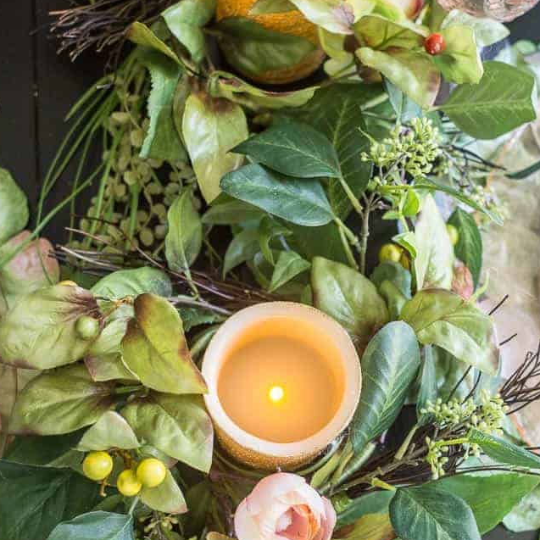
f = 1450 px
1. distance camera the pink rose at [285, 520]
The depth is 669 mm.
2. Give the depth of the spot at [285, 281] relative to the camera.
Depth: 752 mm.
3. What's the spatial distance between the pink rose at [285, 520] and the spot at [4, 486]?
About 148 mm apart.
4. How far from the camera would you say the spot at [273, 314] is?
Its depth is about 722 mm.
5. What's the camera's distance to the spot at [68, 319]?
694 mm from the camera.
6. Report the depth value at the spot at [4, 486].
719 mm.
